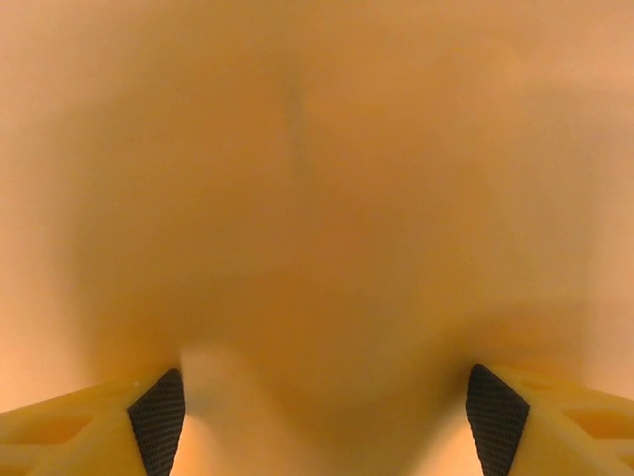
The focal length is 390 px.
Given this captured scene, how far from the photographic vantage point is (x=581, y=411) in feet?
0.226

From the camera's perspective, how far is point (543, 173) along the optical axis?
8.0 centimetres

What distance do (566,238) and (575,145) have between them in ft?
0.064

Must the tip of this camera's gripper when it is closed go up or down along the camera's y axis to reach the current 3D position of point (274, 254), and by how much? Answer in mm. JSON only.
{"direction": "up", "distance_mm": 32}

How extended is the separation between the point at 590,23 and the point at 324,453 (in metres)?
0.109

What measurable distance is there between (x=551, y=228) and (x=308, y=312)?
5.5cm

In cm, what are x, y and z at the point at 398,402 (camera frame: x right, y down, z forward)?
(2.0, 3.8, 9.3)

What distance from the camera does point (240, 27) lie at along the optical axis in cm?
7.4

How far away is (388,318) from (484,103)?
0.049 m

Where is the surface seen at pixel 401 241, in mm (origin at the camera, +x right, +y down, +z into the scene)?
(18, 0, 84)

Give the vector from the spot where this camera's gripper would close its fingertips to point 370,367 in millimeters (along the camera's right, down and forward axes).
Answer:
(11, -5, -2)

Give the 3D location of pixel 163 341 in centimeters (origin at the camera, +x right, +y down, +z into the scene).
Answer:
(-3.6, 2.3, 9.1)

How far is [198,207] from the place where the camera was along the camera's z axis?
0.272ft

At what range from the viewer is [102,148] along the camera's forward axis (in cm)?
8.0

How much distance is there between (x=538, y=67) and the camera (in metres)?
0.075

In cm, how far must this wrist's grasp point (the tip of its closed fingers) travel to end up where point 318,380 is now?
0.3

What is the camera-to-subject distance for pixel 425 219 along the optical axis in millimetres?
83

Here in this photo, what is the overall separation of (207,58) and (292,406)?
79 mm

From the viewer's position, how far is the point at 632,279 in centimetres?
8.5

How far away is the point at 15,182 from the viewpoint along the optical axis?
83 millimetres

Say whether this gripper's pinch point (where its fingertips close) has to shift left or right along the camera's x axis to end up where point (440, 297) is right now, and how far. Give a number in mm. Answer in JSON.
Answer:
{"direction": "right", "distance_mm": 25}
